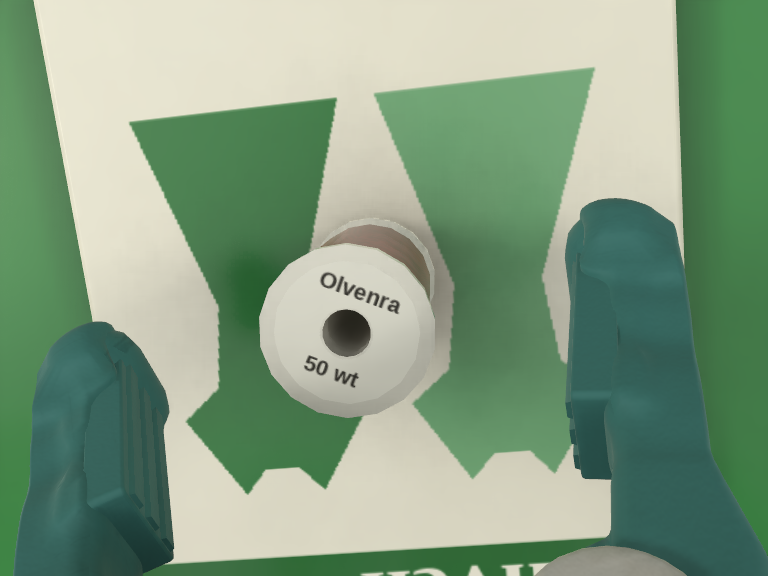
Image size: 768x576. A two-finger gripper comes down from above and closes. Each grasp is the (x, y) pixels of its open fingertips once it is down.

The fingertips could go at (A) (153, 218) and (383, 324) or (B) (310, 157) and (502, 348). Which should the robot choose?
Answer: B

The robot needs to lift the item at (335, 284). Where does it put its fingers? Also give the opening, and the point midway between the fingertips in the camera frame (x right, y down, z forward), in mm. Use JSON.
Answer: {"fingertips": [[248, 240], [477, 351]], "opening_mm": 52, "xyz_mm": [-4, 2, 144]}

